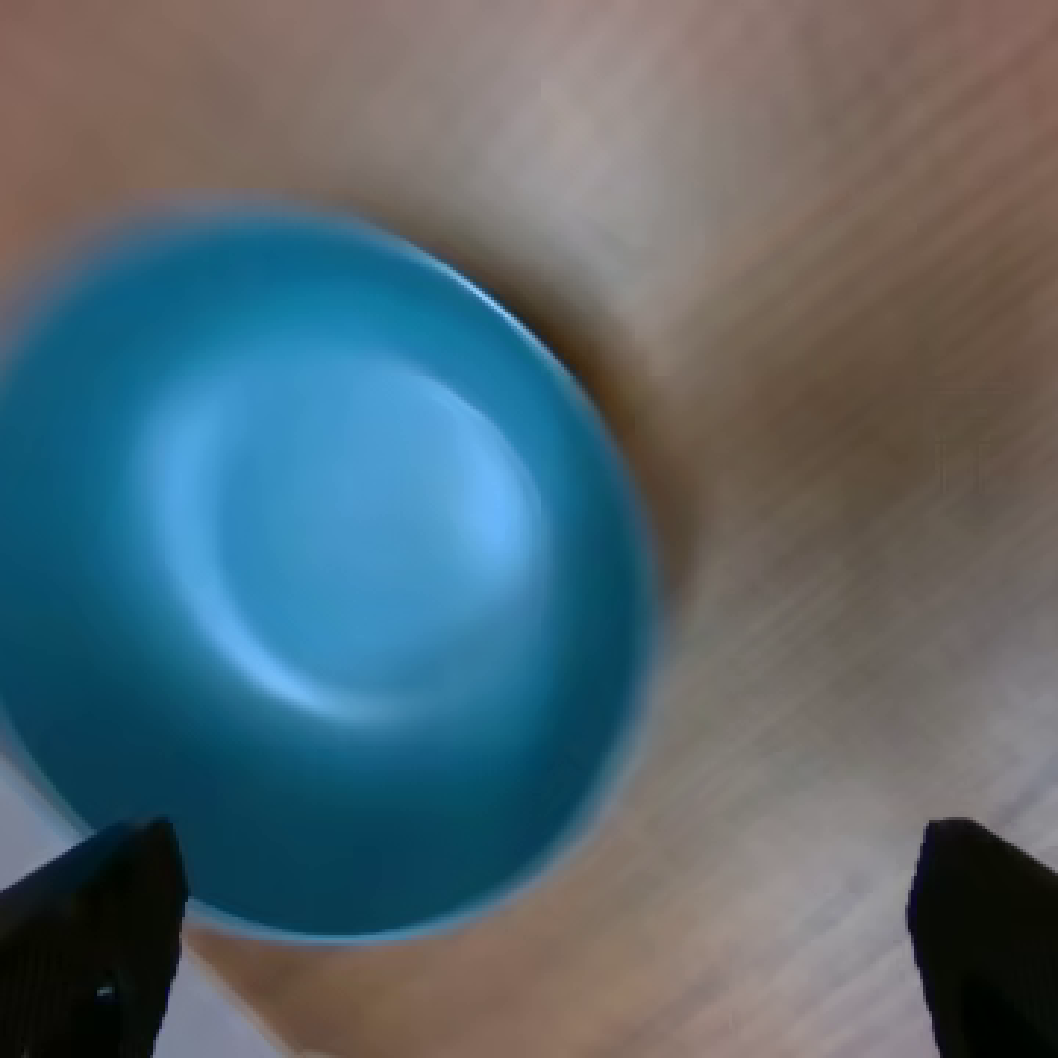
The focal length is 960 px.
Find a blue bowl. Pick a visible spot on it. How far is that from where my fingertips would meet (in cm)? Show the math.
Where the fingertips would meet: pixel (530, 875), depth ≈ 9.5 cm
Blue bowl: pixel (301, 592), depth ≈ 28.2 cm
Forward = object depth − fingertip depth = 28.2 − 9.5 = 18.7 cm
Right of the fingertips ≈ -6.8 cm
Down from the fingertips ≈ -1.5 cm
Total distance = √(forward² + right² + down²) = √(18.7² + (-6.8)² + (-1.5)²) = 20.0 cm
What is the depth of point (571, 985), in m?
0.305
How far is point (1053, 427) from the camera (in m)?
0.239
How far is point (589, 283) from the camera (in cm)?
25.1
